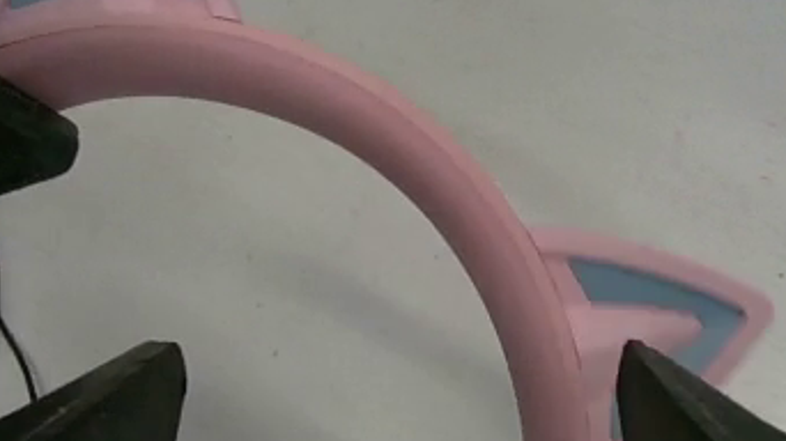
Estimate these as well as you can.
### my fingertips and the headband @ (389, 141): how far apart?
The distance from the fingertips to the headband @ (389, 141) is 4.7cm.

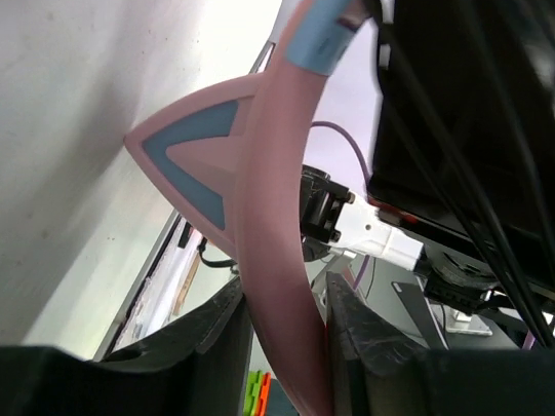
### my fingertips and the pink cat ear @ (194, 154): how far apart?
The distance from the fingertips to the pink cat ear @ (194, 154) is 5.6cm.

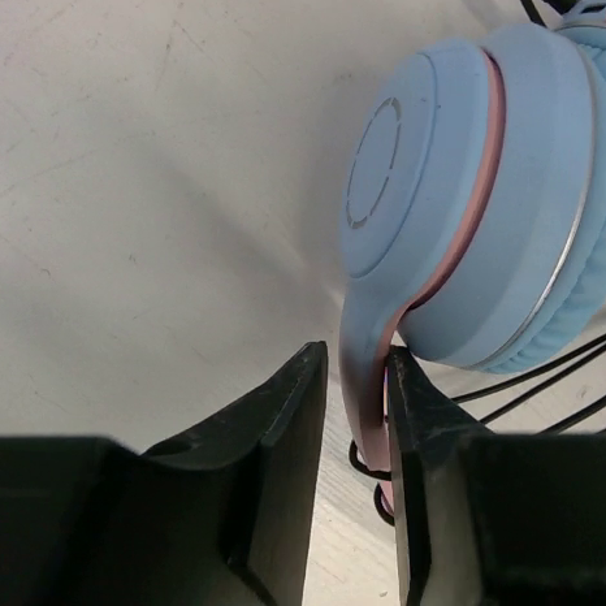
### my fingertips and the headphones @ (488, 203): how far apart?
The distance from the fingertips to the headphones @ (488, 203) is 6.5cm.

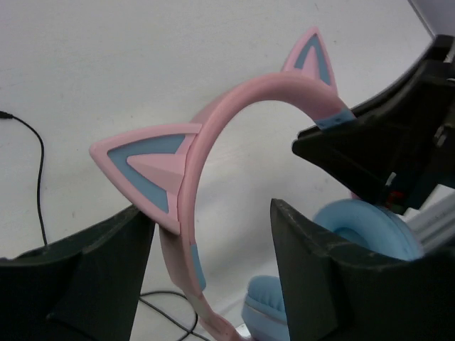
### my fingertips and the pink cat-eared headband @ (234, 106): how far apart?
The distance from the fingertips to the pink cat-eared headband @ (234, 106) is 5.2cm.

